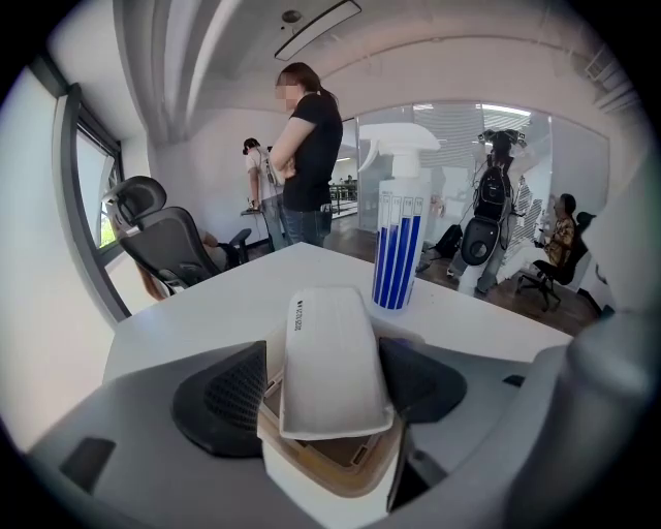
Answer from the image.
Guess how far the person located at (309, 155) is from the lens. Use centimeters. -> 60.9
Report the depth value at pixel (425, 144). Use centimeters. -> 12.2
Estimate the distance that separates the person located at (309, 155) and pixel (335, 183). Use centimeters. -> 332.9
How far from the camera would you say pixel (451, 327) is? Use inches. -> 7.5
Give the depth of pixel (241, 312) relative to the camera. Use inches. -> 10.3
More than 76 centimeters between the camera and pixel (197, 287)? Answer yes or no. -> No
